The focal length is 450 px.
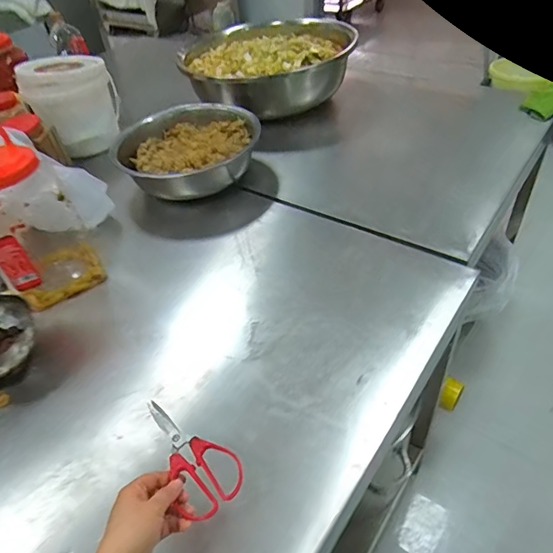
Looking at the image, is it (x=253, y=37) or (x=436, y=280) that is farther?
(x=253, y=37)

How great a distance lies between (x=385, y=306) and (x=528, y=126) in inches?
29.94

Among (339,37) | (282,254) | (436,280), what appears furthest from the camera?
(339,37)

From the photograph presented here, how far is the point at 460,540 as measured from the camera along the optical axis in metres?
1.208

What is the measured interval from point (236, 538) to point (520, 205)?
135.5 cm

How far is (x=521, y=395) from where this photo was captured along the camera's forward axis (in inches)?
57.94

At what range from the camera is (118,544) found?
413 mm

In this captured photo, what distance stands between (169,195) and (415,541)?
1.125 m

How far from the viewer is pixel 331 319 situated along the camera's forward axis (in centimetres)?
76.3

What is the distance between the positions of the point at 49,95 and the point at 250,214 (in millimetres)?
629

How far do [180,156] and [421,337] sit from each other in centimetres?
70.1

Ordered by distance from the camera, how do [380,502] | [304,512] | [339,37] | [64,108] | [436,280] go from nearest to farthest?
1. [304,512]
2. [436,280]
3. [380,502]
4. [64,108]
5. [339,37]

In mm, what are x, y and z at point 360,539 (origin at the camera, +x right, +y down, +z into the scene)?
(189, 594, 1017)

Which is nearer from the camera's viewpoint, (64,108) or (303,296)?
(303,296)

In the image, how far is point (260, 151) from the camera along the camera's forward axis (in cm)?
121.9

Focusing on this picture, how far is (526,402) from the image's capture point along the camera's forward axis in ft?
4.767

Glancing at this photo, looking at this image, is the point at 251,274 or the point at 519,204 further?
the point at 519,204

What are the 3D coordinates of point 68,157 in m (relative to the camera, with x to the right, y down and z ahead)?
(-0.546, -0.313, 1.185)

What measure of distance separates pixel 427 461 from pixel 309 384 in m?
0.883

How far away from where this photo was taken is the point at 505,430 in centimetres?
137.0

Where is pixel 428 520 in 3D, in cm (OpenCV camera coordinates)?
(42.3, 67.8, 125.4)

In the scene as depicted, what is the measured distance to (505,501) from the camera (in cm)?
125.3

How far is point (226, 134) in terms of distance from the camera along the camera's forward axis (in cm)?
112.8
